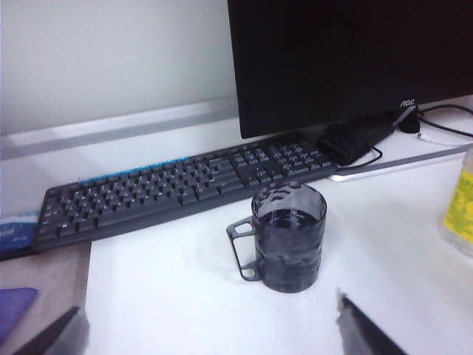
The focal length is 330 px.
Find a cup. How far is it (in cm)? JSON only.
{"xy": [286, 222], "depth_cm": 39.8}
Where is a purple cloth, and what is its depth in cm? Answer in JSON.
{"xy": [15, 299], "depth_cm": 43.5}
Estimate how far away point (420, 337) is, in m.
0.320
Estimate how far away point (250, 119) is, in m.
0.488
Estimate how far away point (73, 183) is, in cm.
54.2
